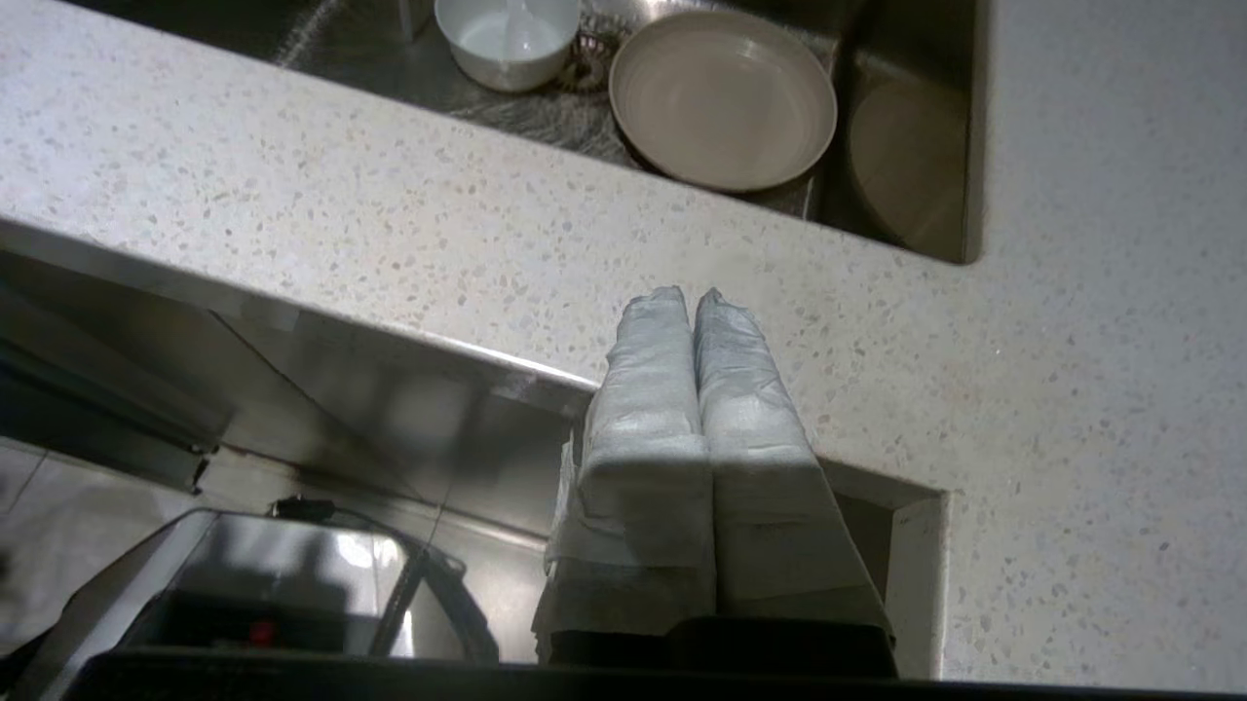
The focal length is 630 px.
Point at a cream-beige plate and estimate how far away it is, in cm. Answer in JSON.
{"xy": [721, 86], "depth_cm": 57.4}
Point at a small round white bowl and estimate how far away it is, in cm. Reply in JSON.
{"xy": [512, 76], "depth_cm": 53.5}
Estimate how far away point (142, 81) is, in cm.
25.5
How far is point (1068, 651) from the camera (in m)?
0.213
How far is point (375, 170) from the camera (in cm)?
25.2
